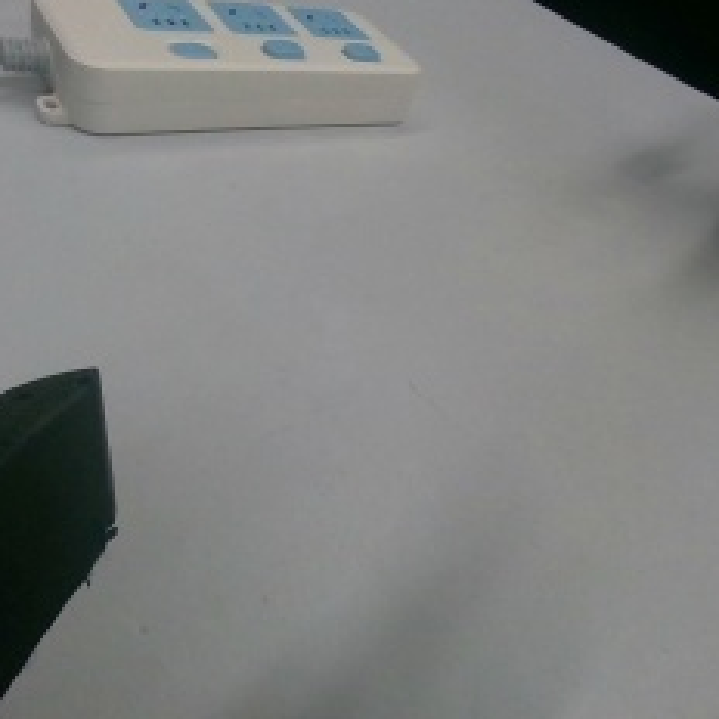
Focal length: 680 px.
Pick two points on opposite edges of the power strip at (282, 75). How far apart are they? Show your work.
Real size: about 16.2 cm
Edge pixels: (50, 58), (415, 85)
Size in pixels = sqrt((415 - 50)^2 + (85 - 58)^2) = 366 px
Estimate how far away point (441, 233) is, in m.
0.285
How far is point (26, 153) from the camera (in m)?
0.241
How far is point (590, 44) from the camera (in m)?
0.536
